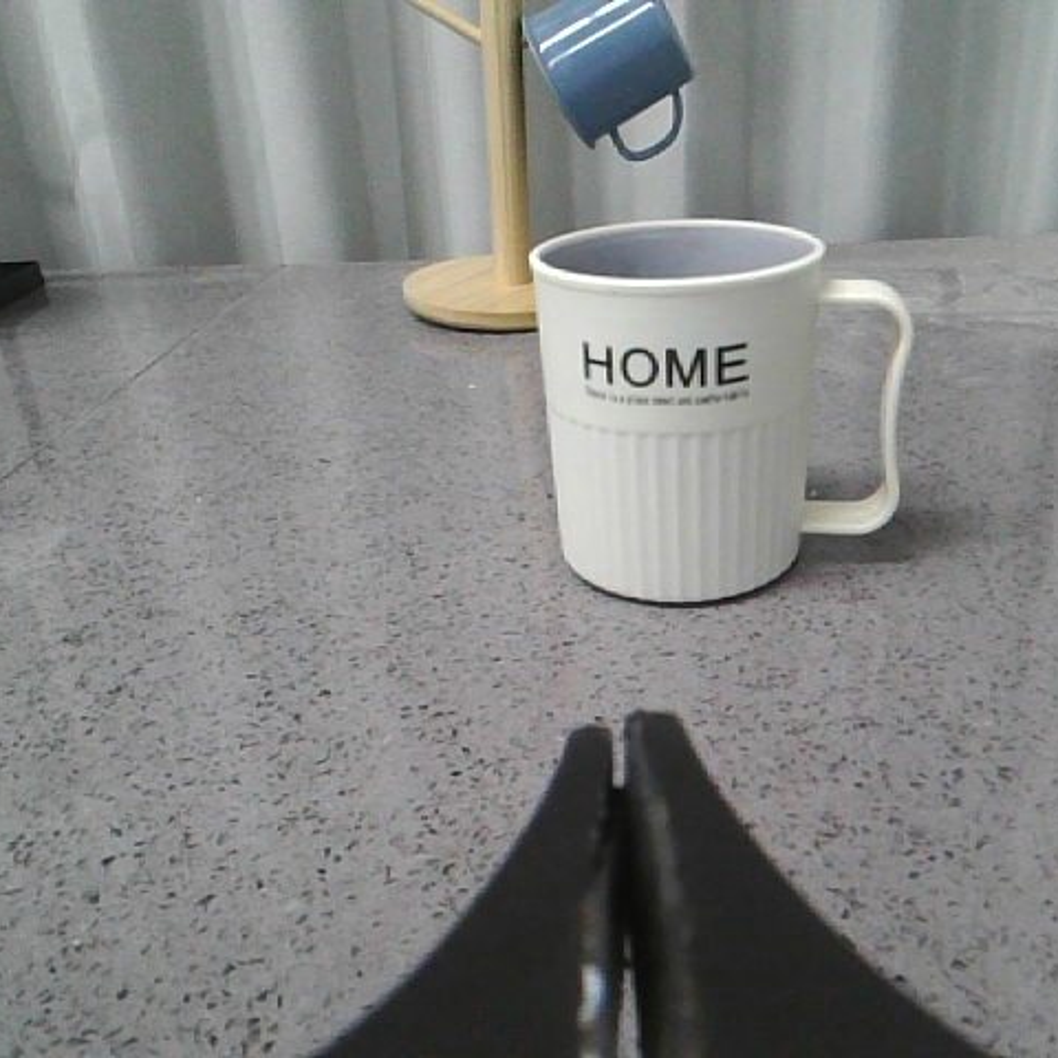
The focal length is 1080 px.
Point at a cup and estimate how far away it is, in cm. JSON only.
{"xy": [673, 320], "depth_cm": 28.2}
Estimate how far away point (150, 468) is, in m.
0.429
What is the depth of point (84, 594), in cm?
34.1
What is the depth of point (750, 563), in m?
0.320
